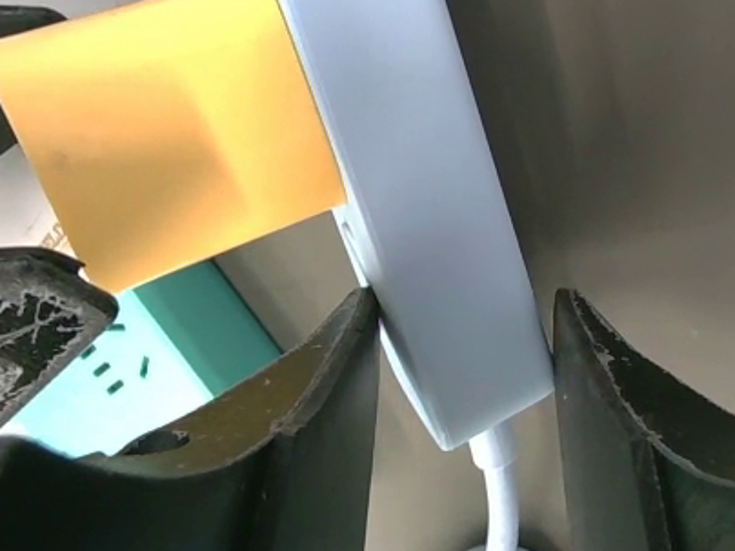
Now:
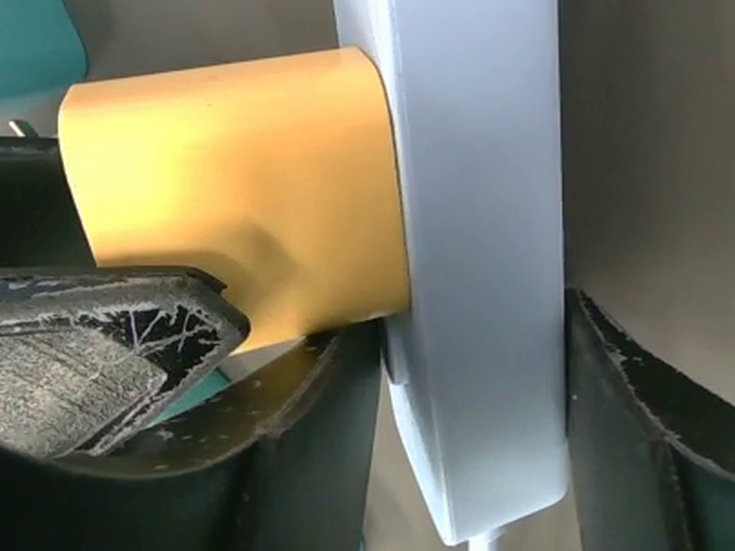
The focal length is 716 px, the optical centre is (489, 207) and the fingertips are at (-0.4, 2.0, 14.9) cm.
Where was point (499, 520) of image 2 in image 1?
[493, 417]
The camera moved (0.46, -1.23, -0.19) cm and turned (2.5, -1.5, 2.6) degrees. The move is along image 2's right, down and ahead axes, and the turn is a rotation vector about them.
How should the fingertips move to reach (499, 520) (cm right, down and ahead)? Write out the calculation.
Same point in image 1: (493, 417)
Lens distortion: small
Corrected for the turn = (493, 417) rotated by (-2.5, 1.5, -2.6) degrees = (522, 451)
Parallax in y = 451 − 520 = -69 px
Pixels from centre = 451 − 207 = 244 px
Depth = (focal length × move down − pixels from centre × move ahead) / parallax = (716 × (-1.23) − 244 × (-0.19)) / (-69) = (-880.68 − (-46.36)) / (-69) = -834.32 / (-69) = 12.1 cm
Right of the camera = (x − centre x) × depth / focal length = (499 − 489) × 12.1 / 716 = 0.2 cm
Down from the camera = (y − centre y) × depth / focal length = (520 − 207) × 12.1 / 716 = 5.3 cm
Offset = (right, down, depth) − fingertips = (0.2, 5.3, 12.1) − (-0.4, 2.0, 14.9) = (0.6, 3.3, -2.8) cm
If I closed now, would that point be between the fingertips? maybe
